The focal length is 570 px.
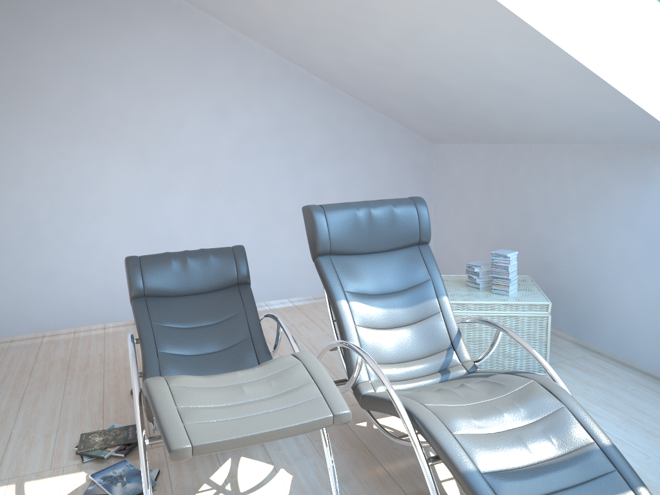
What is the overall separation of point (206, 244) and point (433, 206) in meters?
2.43

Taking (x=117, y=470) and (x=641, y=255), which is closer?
(x=117, y=470)

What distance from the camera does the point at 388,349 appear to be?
2998 millimetres

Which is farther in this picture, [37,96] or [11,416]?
[37,96]

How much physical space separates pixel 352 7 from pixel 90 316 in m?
3.44

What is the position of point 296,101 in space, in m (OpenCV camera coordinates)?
(-0.31, -1.38, 5.41)

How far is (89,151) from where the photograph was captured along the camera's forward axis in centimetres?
485

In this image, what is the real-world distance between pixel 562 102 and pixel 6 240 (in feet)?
14.3

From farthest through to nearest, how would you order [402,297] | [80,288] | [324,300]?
[324,300], [80,288], [402,297]

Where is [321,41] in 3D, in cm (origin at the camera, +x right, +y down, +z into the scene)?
(-7, -158, 439)

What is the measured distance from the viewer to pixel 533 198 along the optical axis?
15.3 ft

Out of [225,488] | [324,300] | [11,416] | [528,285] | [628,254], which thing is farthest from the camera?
[324,300]

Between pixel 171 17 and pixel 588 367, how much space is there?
14.1ft

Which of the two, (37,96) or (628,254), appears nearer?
(628,254)

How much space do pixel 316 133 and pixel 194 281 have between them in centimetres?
252

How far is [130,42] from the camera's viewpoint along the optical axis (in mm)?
4817

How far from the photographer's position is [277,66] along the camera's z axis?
529 centimetres

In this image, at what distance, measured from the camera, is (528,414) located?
7.57 feet

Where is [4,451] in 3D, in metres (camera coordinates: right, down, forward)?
(-1.78, 1.11, 3.12)

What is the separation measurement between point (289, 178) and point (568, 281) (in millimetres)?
2656

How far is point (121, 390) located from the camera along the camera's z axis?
383 centimetres

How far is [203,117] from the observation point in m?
5.13

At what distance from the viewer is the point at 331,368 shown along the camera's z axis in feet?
13.3
